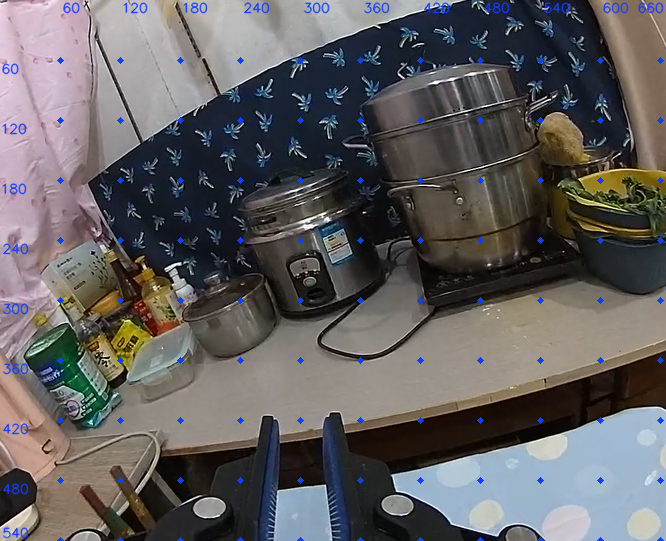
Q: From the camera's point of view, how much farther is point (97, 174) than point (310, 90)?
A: 19.9cm
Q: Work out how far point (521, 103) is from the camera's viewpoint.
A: 54.1cm
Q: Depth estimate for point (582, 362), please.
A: 42.3cm
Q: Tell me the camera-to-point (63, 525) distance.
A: 38.6cm
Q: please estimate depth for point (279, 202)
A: 73.0cm
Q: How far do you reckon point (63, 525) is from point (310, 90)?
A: 97.8cm
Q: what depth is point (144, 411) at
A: 68.7cm
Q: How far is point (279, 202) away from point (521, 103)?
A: 45.3cm
